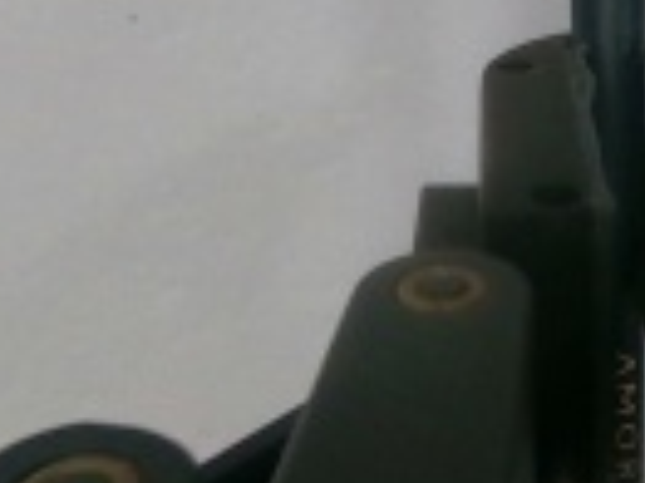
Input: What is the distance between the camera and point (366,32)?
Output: 13.2 centimeters.
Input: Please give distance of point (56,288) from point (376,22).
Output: 4.9 centimeters.
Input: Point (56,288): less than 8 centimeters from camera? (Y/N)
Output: N.
